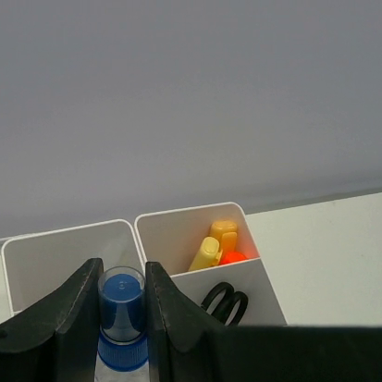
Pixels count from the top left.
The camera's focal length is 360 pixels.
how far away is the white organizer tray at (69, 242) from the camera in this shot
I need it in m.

0.27 metres.

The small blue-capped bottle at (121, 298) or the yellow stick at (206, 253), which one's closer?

The small blue-capped bottle.

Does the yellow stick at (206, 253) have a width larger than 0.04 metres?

No.

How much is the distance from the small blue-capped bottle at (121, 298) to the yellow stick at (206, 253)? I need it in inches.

7 inches.

